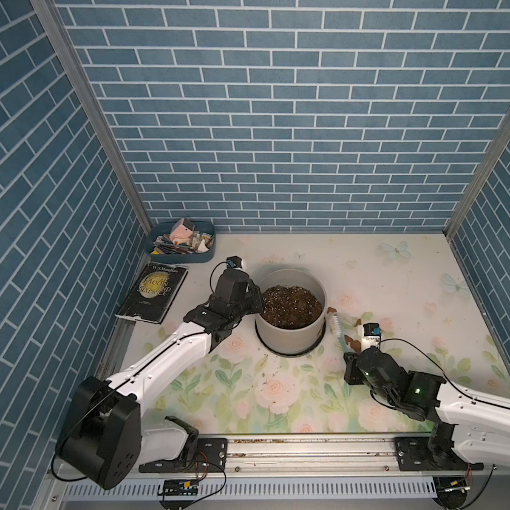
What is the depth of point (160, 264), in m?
1.11
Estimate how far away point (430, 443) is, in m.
0.67
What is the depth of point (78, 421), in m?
0.42
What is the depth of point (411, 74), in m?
0.83
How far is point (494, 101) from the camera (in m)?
0.89
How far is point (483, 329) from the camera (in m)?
0.99
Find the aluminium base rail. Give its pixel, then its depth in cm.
(227, 472), 74.4 cm
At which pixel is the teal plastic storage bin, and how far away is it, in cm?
(166, 243), 116.4 cm
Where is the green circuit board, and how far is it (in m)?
(177, 488), 0.734 m
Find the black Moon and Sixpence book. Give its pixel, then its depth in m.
(151, 298), 1.026 m
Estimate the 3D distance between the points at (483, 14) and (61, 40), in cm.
99.5
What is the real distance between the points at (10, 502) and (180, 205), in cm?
88.9
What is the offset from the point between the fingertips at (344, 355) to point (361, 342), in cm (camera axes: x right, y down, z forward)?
2.7, -5.7, -8.1
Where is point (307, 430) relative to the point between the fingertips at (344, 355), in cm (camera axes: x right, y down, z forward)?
-10.0, 17.6, -4.7
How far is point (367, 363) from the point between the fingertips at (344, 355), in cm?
20.9
